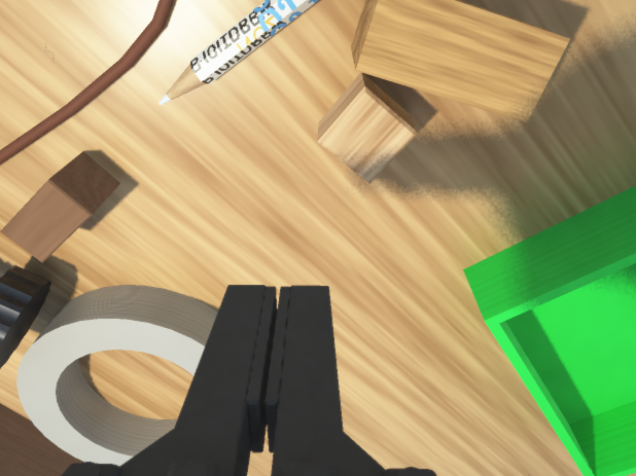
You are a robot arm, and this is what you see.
the block near x=456, y=50 z distance from camera (centimeters) = 13.4
the surface at x=483, y=197 camera range (centimeters) = 19.8
the surface at x=53, y=470 or the cube near x=365, y=129 in front = cube near x=365, y=129
the pencil near x=243, y=39 depth (from camera) (centimeters) = 16.1
the surface at x=163, y=287 camera depth (centimeters) = 22.5
